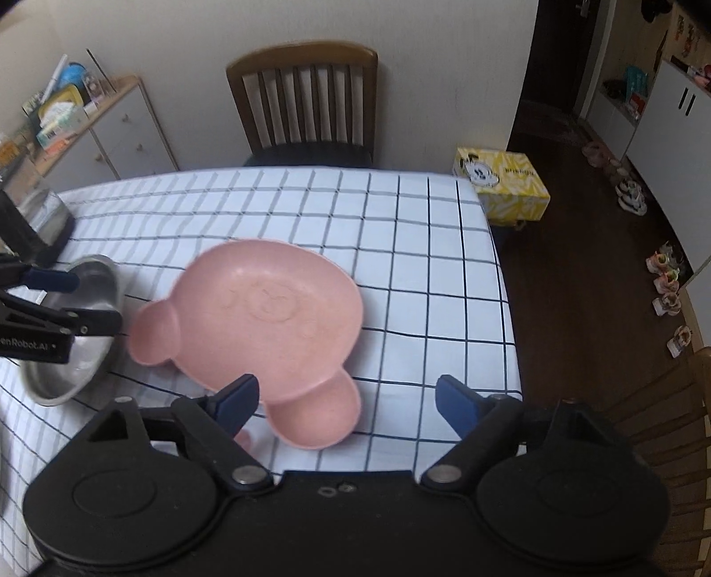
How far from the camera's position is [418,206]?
1.246 feet

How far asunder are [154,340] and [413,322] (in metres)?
0.251

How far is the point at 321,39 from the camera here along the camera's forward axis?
719mm

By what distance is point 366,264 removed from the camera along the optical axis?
339 mm

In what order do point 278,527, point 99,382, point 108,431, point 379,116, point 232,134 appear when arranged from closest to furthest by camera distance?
1. point 278,527
2. point 108,431
3. point 99,382
4. point 379,116
5. point 232,134

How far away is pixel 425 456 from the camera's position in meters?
0.241

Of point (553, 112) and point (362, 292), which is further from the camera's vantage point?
point (553, 112)

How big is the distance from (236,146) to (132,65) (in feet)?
1.773

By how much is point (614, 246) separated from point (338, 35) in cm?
155.0

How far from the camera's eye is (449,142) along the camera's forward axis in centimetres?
98.8

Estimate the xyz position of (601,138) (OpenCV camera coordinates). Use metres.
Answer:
(1.858, -1.209, 1.673)

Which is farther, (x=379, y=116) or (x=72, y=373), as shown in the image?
(x=379, y=116)

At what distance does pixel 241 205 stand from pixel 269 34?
28.58 inches

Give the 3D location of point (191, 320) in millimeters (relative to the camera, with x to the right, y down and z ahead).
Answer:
(-156, 18, 304)

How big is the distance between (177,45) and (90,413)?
1072mm

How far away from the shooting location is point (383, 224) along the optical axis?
36.7cm

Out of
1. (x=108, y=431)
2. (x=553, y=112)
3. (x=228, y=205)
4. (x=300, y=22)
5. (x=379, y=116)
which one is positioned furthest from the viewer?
(x=553, y=112)

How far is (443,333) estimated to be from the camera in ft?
0.969

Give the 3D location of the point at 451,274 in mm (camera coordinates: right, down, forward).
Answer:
(105, -29, 328)

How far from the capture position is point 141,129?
891 mm

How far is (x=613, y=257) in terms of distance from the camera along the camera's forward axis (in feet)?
4.012

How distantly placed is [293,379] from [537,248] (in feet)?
4.408

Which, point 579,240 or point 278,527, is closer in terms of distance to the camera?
point 278,527
